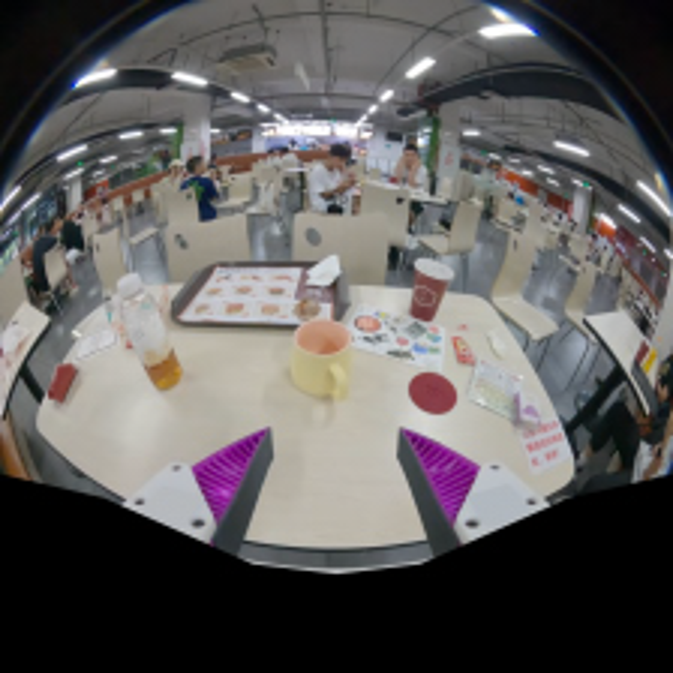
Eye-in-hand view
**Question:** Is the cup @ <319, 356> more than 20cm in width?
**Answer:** no

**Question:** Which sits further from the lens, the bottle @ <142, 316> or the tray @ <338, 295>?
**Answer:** the tray

